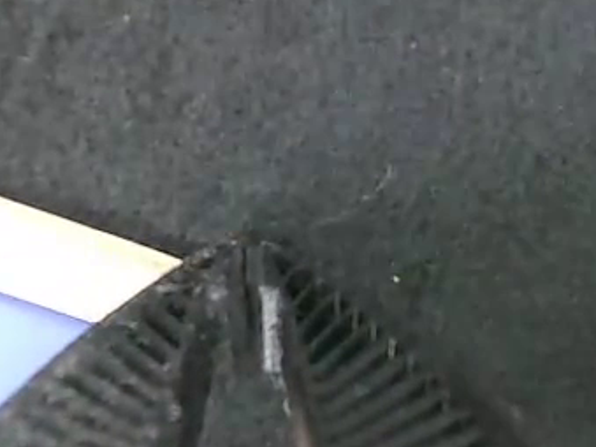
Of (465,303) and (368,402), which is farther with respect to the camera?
(465,303)

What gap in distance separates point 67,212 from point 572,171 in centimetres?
7.4

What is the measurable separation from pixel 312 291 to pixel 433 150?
27 mm

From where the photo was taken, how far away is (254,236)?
4.71 inches

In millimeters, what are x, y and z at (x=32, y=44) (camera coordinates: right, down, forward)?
(-37, -25, 110)

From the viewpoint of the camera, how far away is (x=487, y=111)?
11.4cm

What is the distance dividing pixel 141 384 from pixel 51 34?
1.95 inches

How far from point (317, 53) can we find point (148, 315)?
43 millimetres

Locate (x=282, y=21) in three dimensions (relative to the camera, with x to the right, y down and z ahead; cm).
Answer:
(-0.2, -2.8, 11.0)

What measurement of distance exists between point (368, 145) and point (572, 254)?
3.5 cm

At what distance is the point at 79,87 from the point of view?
11.2cm

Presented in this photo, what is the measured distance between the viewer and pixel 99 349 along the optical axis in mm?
104

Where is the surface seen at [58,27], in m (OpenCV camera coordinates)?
(-0.033, -0.027, 0.109)

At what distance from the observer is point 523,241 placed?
0.121 m

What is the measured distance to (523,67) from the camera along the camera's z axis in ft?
0.370

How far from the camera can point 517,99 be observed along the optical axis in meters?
0.114

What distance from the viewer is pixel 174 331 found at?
0.107 meters

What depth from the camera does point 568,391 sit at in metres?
0.128

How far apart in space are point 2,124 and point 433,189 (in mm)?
63

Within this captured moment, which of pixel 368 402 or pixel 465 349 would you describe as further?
pixel 465 349
